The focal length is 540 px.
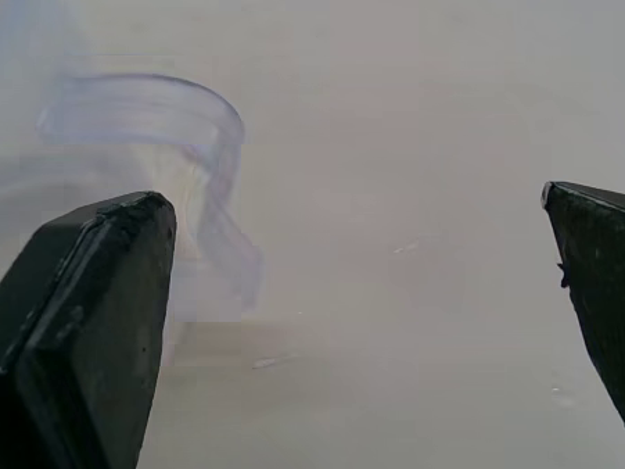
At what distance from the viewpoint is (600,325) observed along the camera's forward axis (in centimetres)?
8.0

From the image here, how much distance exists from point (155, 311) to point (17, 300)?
0.089 feet

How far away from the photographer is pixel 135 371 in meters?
0.075

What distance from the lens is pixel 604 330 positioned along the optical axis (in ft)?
0.259

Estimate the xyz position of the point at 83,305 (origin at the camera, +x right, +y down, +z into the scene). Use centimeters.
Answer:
(-2.6, 0.8, 6.3)

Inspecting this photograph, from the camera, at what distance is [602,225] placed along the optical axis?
0.259 feet

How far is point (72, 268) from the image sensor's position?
0.065 metres

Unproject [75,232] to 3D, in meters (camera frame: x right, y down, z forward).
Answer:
(-0.030, 0.000, 0.070)

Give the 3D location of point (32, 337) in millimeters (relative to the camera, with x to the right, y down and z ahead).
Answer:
(-29, 11, 58)

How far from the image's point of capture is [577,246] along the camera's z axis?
0.088 m

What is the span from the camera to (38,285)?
6.2 cm

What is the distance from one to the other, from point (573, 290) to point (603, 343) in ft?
0.040

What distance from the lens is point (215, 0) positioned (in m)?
0.268

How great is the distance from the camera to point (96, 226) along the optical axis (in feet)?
0.237
